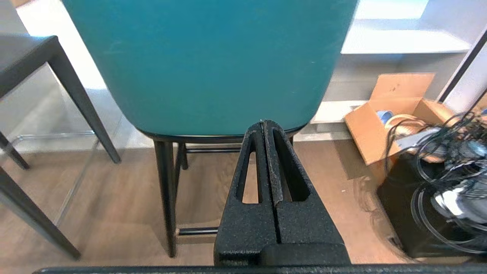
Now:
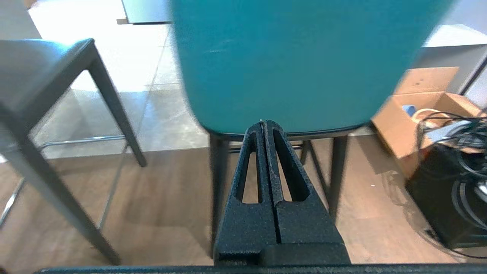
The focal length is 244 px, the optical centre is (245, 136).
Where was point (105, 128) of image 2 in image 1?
[85, 123]
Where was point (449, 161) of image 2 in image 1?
[411, 169]
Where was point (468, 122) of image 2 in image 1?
[437, 130]
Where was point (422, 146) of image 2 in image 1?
[390, 153]
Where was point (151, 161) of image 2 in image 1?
[125, 157]
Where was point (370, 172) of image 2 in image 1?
[343, 177]
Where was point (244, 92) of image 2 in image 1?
[151, 92]
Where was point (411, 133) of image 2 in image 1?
[382, 139]
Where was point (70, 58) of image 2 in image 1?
[23, 54]
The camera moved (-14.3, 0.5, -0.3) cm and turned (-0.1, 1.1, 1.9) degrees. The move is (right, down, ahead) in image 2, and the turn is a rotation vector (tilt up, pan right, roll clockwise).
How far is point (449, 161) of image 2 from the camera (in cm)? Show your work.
Same point in image 1: (411, 169)
Lens distortion: small
Without the rotation = (411, 169) rotated by (0.1, -1.1, -1.9) degrees = (405, 163)
Parallax in x = 405 - 449 = -44 px
Pixels from centre = 405 - 245 = 160 px
Depth = (focal length · move right - pixels from centre · move ahead) / parallax = (244 · (-14.3) - 160 · (-0.3)) / (-44) = (-3489.2 - (-48)) / (-44) = -3441.2 / (-44) = 78.2 cm
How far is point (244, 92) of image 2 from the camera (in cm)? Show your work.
Same point in image 1: (151, 92)
Lens distortion: small
Without the rotation = (151, 92) rotated by (0.1, -1.1, -1.9) degrees = (144, 94)
Parallax in x = 144 - 244 = -100 px
Pixels from centre = 144 - 245 = -101 px
Depth = (focal length · move right - pixels from centre · move ahead) / parallax = (244 · (-14.3) - (-101) · (-0.3)) / (-100) = (-3489.2 - 30.3) / (-100) = -3519.5 / (-100) = 35.2 cm
